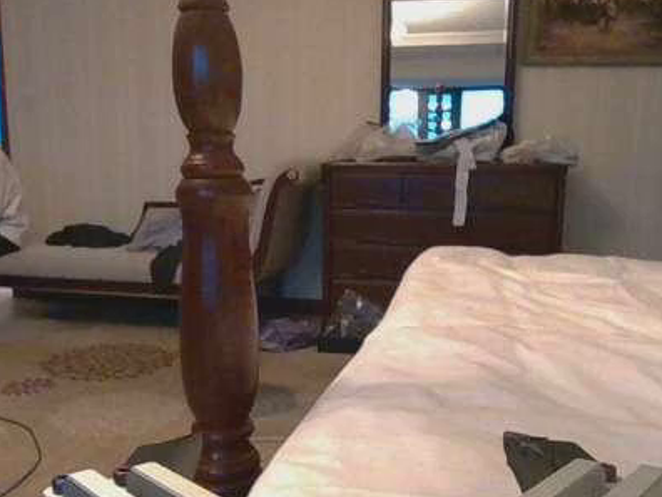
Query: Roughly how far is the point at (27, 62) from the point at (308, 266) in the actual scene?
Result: ~215.9cm.
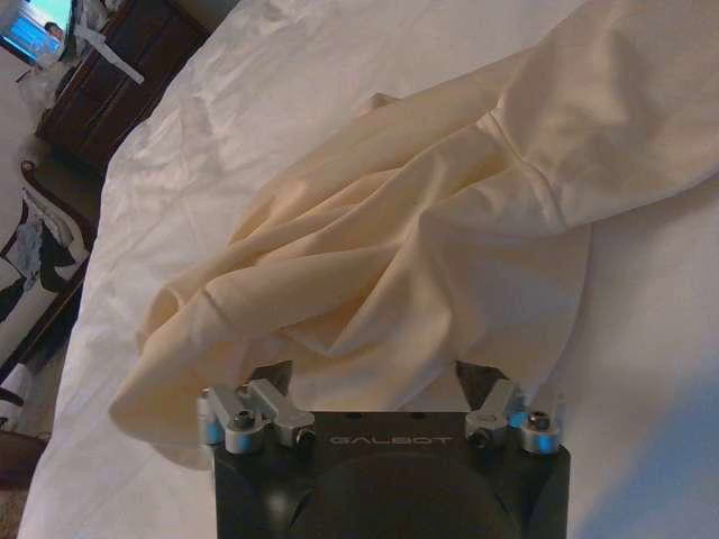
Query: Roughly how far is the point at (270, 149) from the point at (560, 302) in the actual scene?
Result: ~50.7cm.
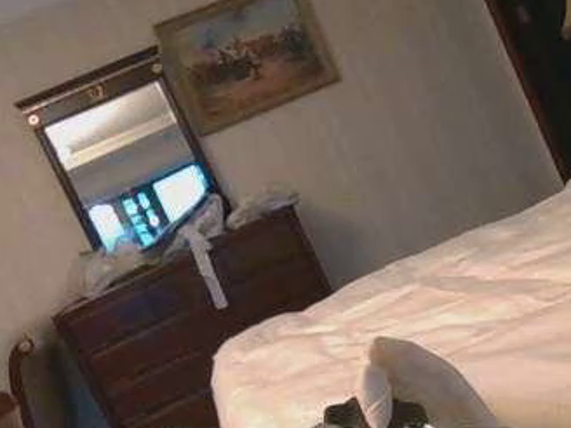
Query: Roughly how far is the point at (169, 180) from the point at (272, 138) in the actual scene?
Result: ~58.0cm.
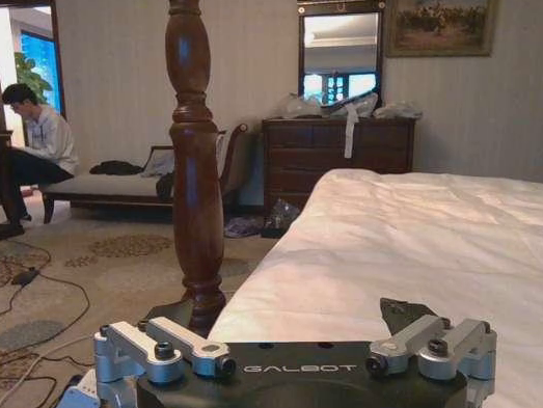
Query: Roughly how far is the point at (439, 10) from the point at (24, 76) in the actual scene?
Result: ~423.2cm.
